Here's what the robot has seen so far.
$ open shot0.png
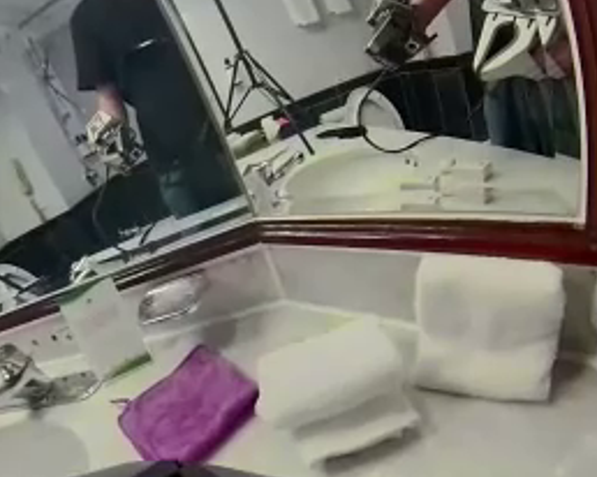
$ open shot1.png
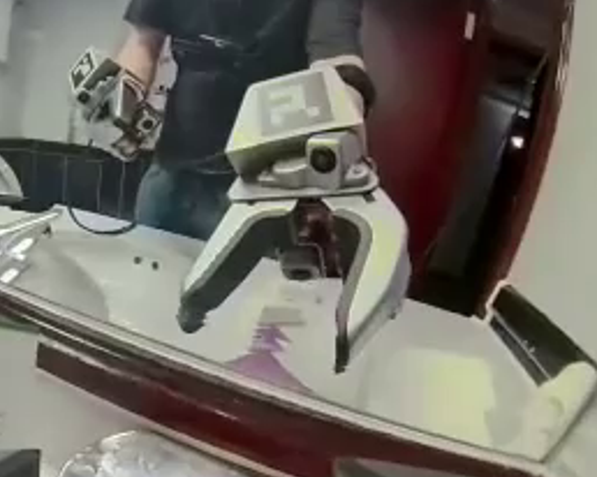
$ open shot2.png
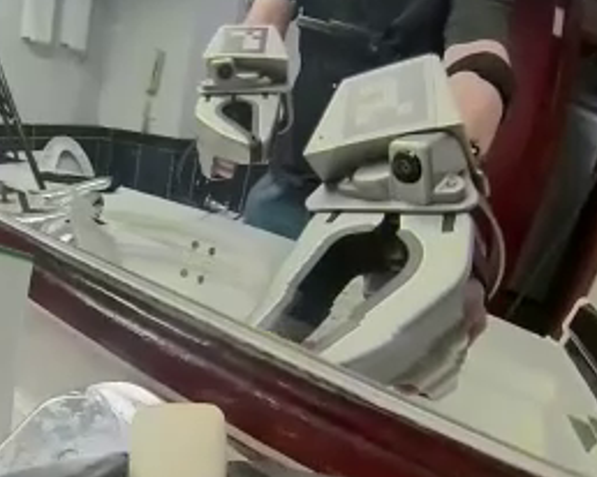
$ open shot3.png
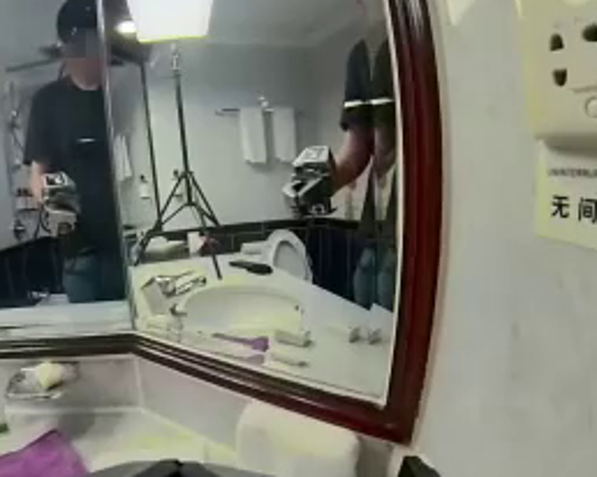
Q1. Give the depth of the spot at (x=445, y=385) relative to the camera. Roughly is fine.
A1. 0.27 m

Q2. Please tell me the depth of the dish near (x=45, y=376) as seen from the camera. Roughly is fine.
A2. 0.38 m

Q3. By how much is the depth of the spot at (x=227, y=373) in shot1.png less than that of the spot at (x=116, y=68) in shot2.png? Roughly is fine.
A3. 1.57 m

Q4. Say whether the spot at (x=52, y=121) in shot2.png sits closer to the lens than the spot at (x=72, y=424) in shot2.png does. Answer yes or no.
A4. no

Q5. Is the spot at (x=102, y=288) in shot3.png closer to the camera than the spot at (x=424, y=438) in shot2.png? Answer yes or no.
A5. no

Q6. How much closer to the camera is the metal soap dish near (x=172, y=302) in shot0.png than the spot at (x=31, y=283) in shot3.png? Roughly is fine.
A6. 1.65 m

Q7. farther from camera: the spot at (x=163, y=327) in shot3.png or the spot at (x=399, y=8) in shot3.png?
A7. the spot at (x=163, y=327) in shot3.png

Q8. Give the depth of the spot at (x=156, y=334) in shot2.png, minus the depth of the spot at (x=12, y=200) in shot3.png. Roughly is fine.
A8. -1.77 m

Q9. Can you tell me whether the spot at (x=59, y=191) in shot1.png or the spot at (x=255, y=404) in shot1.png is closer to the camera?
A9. the spot at (x=255, y=404) in shot1.png

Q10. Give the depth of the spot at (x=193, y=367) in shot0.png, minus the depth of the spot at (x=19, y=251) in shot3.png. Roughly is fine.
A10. -1.51 m

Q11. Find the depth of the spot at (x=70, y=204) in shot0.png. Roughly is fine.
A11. 1.86 m

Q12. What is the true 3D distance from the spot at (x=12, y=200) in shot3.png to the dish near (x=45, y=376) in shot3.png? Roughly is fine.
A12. 2.25 m

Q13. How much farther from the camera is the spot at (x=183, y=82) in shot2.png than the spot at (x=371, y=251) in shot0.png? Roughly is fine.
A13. 1.28 m

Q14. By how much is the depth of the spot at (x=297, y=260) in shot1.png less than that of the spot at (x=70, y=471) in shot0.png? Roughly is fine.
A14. 0.04 m

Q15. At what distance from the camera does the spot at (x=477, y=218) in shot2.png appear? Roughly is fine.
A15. 0.19 m

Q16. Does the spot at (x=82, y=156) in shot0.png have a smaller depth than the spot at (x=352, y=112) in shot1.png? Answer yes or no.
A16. no

